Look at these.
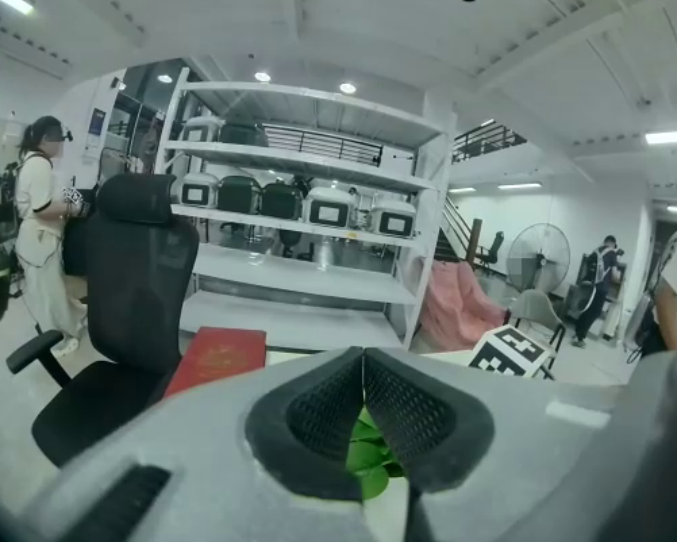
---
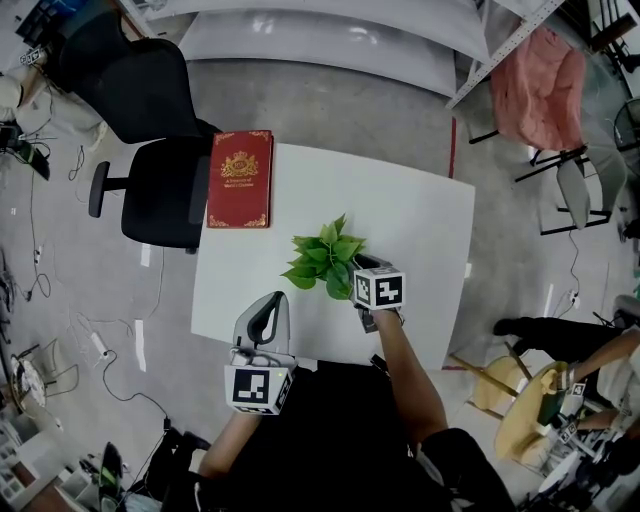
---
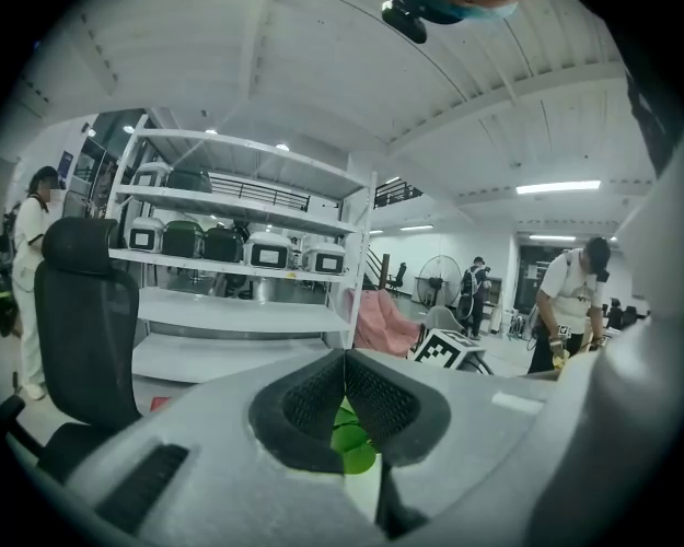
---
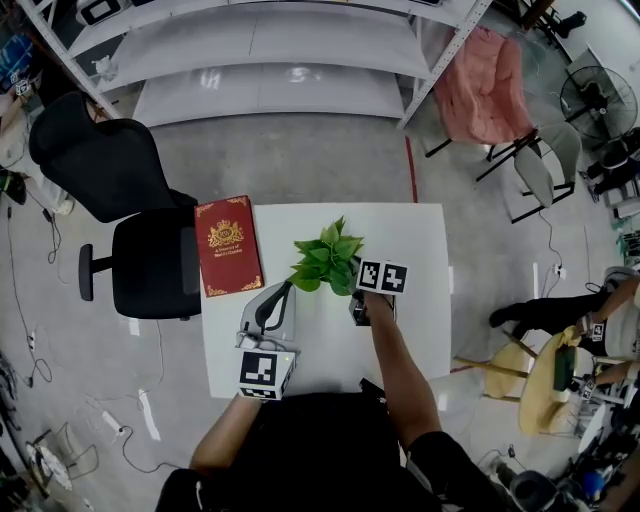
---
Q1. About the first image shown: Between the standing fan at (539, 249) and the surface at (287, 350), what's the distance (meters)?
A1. That's roughly 2.68 meters.

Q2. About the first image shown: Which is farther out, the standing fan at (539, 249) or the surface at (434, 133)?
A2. The more distant is the standing fan at (539, 249).

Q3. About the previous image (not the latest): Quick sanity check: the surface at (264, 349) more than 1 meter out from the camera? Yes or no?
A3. Yes.

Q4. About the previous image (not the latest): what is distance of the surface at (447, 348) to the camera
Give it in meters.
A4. Its depth is about 0.18 meters.

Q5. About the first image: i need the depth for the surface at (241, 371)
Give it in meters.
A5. The surface at (241, 371) sits about 0.38 meters away.

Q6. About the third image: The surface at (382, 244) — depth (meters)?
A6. Its depth is about 6.30 meters.

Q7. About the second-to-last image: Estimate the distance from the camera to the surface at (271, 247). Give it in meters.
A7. 1.03 meters or so.

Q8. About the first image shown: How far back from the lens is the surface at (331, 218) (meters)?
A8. Around 1.23 meters.

